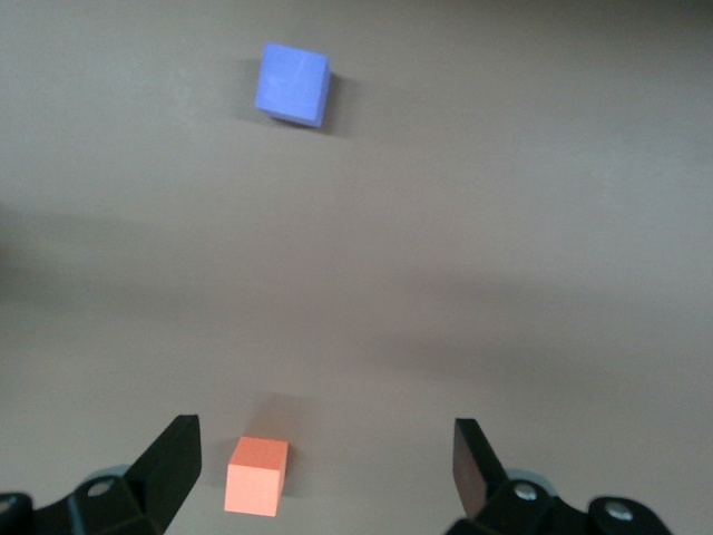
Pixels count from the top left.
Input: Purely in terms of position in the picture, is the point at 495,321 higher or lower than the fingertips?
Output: Higher.
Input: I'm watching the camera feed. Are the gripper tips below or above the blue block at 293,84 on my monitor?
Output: Below.
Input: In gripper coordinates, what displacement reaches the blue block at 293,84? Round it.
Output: Left 5 centimetres / up 21 centimetres / forward 27 centimetres.
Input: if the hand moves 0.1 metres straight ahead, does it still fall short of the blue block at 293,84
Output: Yes.
